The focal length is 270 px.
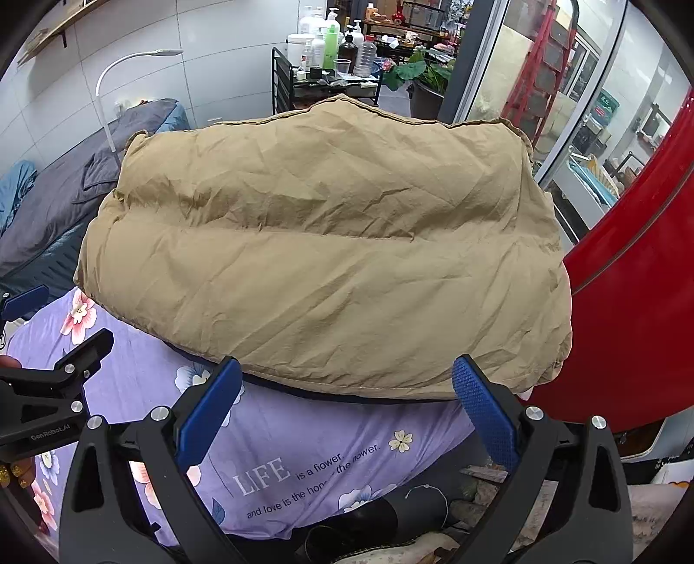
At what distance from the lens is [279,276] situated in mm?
181

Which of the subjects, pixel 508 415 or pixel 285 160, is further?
pixel 285 160

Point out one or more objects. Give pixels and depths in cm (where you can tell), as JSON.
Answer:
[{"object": "floral cloth", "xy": [304, 469], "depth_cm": 33.4}, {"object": "red panel", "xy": [637, 282]}]

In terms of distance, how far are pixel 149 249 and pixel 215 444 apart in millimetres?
333

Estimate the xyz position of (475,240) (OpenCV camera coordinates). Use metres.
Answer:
(0.103, -0.032, 0.194)

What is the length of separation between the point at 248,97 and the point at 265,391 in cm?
141.6

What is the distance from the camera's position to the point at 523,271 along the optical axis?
0.590 feet

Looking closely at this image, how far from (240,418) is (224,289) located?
0.298 meters

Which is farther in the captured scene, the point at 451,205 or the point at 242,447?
the point at 242,447

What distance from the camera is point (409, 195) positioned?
181mm

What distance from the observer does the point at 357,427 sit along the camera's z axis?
0.362 metres

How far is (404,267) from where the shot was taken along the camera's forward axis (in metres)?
0.180

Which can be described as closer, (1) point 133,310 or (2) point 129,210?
(1) point 133,310

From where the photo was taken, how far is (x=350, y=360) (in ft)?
0.591

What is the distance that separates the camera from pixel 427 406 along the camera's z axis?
0.372 m

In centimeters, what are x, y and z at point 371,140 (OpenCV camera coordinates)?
(1.9, -10.7, 18.3)

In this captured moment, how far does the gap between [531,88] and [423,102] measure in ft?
3.090

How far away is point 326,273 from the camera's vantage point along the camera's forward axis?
0.180m
